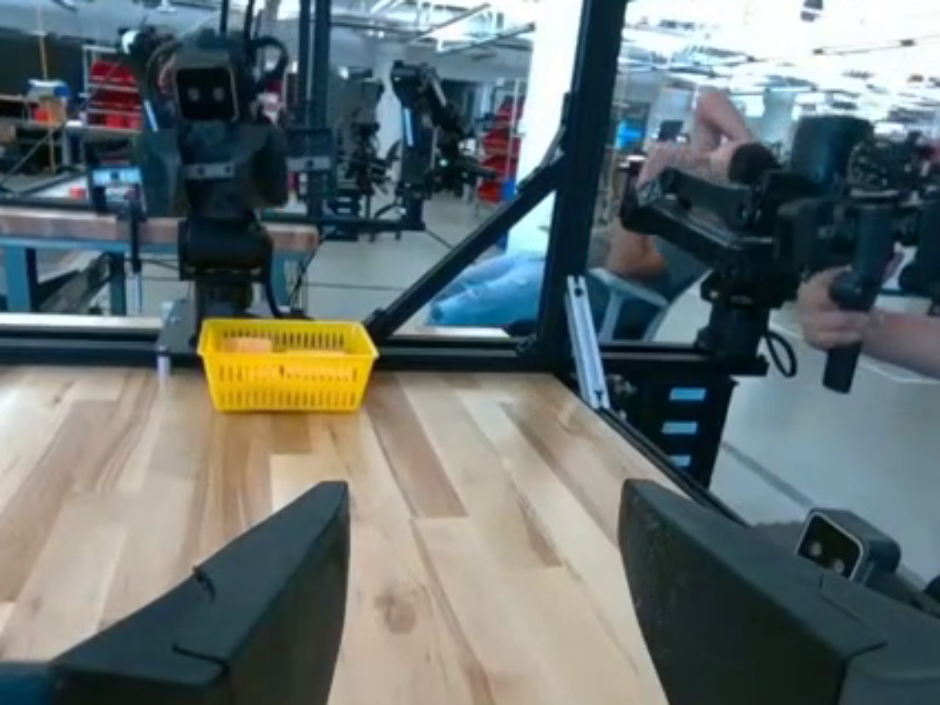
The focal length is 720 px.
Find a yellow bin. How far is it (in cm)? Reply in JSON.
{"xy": [309, 375], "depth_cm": 62.7}
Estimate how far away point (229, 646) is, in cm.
6.0
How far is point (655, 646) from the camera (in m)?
0.094
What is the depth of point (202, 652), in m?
0.058
